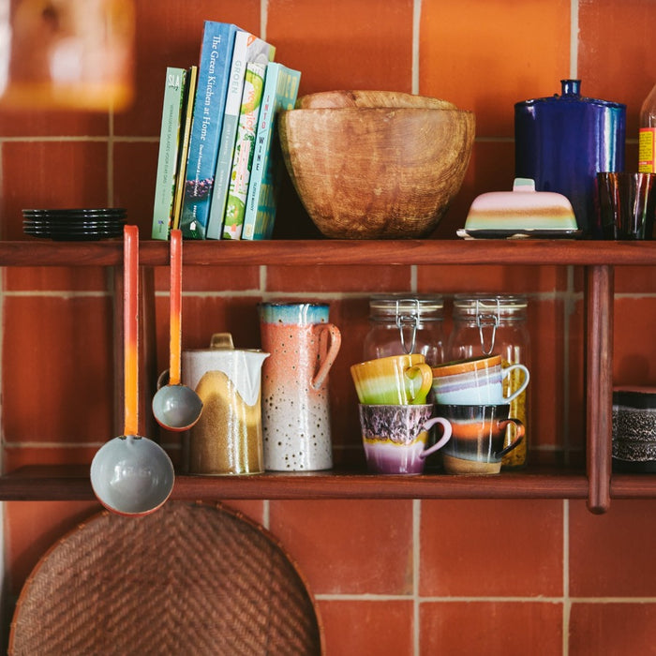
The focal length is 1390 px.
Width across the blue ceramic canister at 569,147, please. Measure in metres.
0.14

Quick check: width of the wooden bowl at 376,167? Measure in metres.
0.21

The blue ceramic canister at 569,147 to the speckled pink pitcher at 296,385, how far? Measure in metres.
0.44

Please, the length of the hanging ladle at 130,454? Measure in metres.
0.32

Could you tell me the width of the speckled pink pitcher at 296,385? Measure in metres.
0.08

